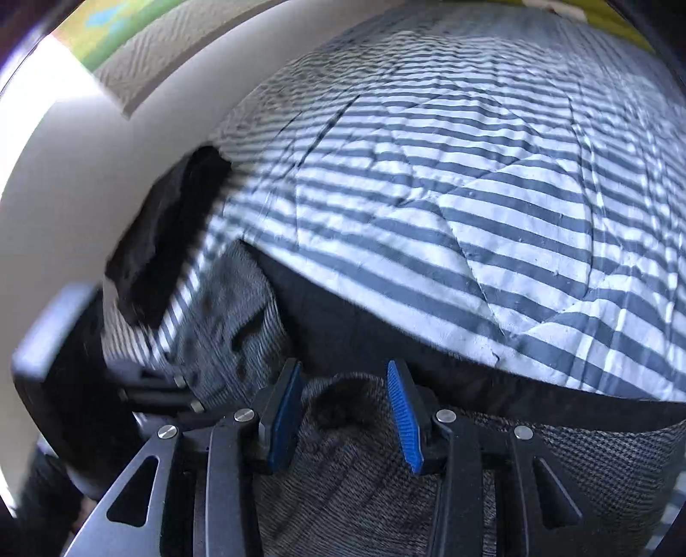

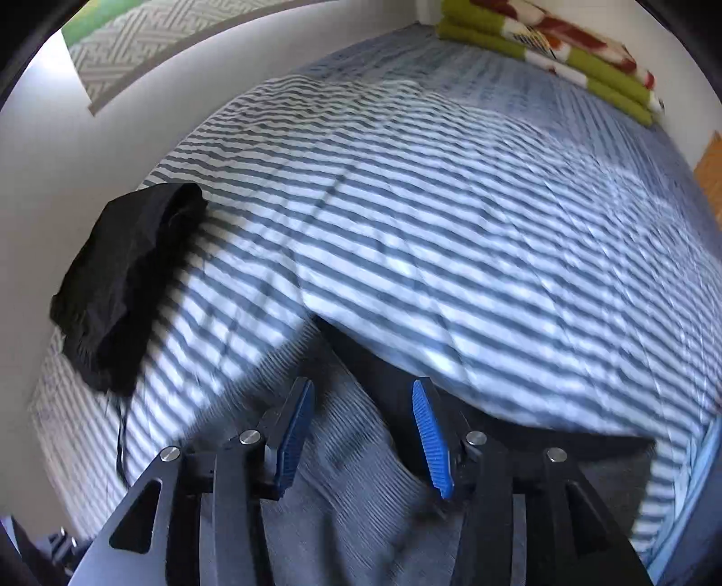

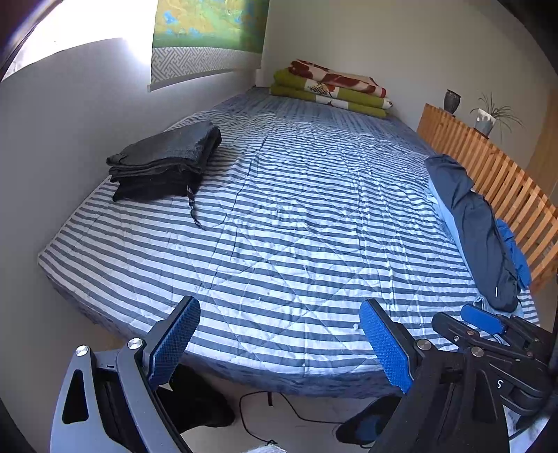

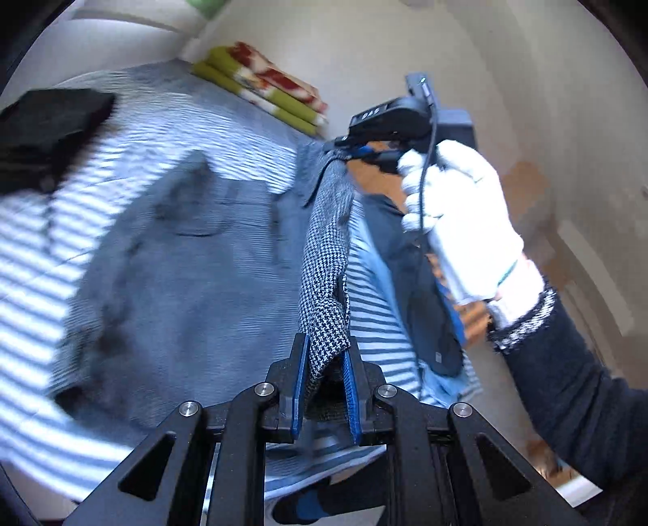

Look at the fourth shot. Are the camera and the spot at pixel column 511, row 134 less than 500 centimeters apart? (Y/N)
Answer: Y.
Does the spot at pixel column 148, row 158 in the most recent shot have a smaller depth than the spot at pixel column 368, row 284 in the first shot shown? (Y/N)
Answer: N.
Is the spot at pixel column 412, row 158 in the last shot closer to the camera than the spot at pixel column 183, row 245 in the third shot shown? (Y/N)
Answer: Y.
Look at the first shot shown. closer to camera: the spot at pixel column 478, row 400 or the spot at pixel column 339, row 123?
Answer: The spot at pixel column 478, row 400.
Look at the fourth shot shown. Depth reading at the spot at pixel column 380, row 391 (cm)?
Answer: 7.4 centimeters.
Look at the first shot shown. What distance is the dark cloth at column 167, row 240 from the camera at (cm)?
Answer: 27.2 centimeters.
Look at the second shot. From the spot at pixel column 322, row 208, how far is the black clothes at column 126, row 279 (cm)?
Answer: 23.0 centimeters.
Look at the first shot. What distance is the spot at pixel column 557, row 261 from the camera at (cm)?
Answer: 11.6 centimeters.
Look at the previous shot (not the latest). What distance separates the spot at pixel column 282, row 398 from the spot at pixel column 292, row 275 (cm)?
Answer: 50.0 centimeters.
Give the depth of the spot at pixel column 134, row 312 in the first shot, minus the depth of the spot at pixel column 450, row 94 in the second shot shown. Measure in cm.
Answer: -13.0 centimeters.
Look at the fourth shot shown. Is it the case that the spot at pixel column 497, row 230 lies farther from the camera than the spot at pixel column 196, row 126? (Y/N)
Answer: N.
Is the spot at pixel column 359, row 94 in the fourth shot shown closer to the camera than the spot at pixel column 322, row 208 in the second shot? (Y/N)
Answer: N.
